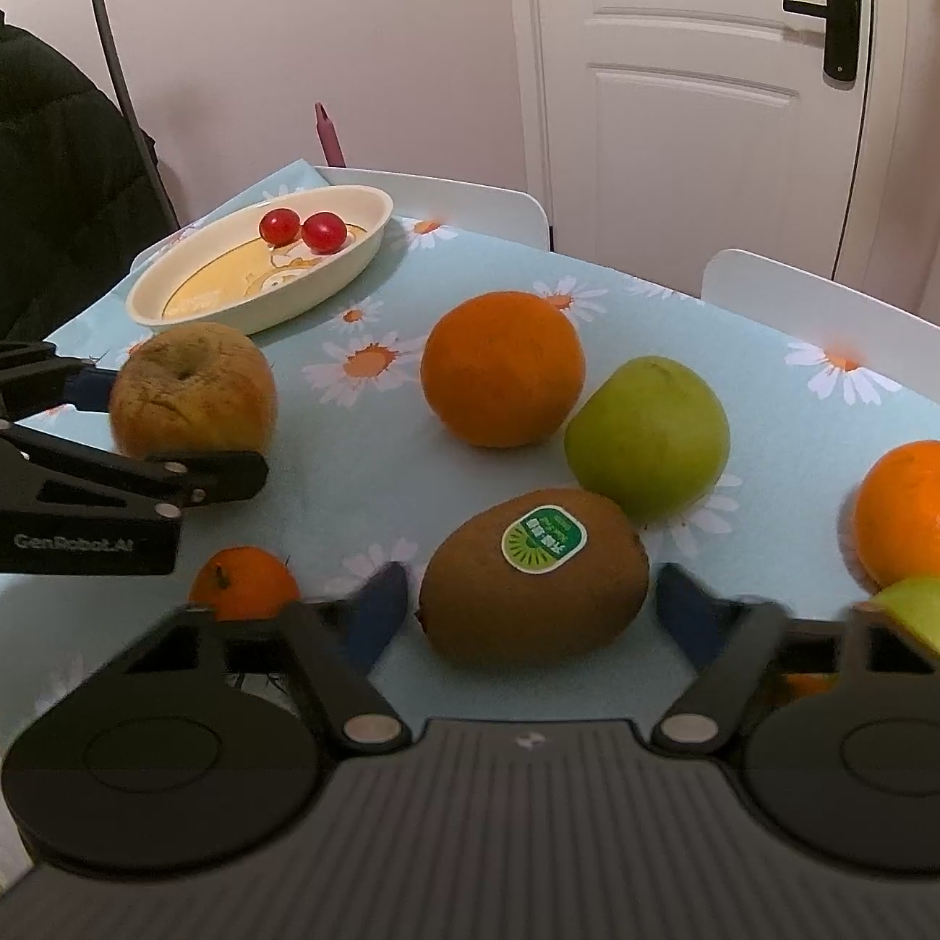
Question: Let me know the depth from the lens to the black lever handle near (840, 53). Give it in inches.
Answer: ~25.8 inches.

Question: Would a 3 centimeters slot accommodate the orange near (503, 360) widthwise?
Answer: No.

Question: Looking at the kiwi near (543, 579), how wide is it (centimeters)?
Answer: ~4.5 centimeters.

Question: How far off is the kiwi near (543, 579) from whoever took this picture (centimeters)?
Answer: ~13.0 centimeters.

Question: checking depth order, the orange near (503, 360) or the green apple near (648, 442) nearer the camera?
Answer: The green apple.

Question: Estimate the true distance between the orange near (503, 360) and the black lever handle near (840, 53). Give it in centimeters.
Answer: ~100.6 centimeters.

